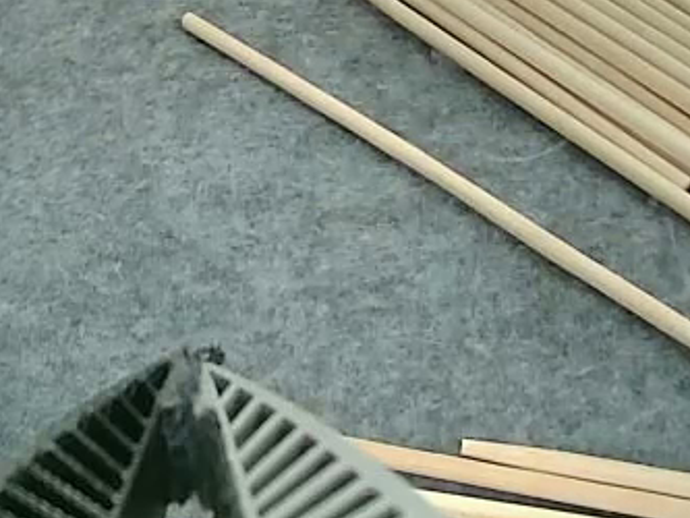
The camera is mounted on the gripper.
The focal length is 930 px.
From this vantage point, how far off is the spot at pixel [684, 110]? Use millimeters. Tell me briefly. 273 mm from the camera.
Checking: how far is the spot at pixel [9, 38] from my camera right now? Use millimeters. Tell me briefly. Roughly 301 mm from the viewpoint.
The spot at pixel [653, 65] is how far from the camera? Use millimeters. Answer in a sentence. The spot at pixel [653, 65] sits about 283 mm away.
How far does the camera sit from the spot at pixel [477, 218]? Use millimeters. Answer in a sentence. The camera is 258 mm from the spot at pixel [477, 218].
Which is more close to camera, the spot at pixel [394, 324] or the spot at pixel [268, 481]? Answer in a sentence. The spot at pixel [268, 481] is closest.
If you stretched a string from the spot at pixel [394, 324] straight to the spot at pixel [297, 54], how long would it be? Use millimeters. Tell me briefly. Close to 101 mm.
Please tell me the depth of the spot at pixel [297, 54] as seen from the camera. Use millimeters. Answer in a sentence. I'd estimate 295 mm.
